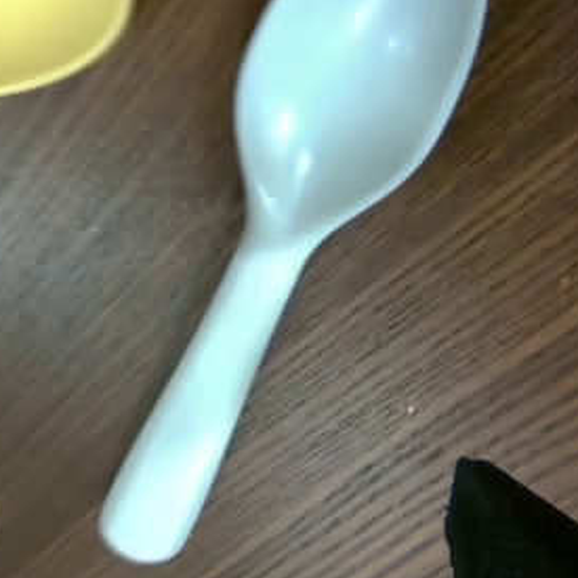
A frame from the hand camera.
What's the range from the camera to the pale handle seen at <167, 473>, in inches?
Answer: 6.0 inches
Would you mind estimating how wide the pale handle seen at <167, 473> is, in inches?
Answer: 0.7 inches
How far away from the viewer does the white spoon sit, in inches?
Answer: 4.0 inches
